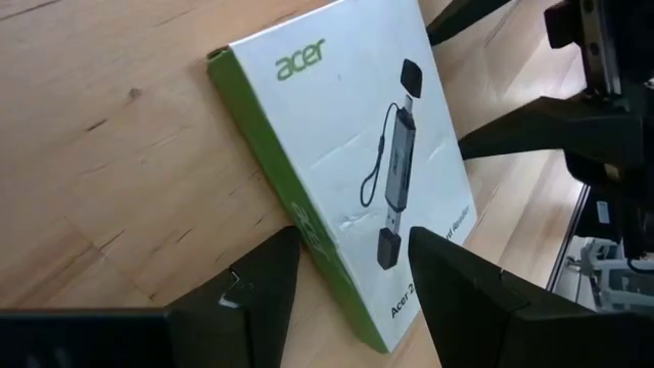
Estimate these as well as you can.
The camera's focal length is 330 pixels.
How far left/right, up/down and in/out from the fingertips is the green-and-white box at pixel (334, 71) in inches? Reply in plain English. Travel 0.3 inches left, 2.1 inches up and 0.5 inches forward.
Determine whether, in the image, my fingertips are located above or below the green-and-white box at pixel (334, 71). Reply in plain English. The fingertips appear below the green-and-white box at pixel (334, 71) in the image.
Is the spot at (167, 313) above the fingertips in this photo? No.
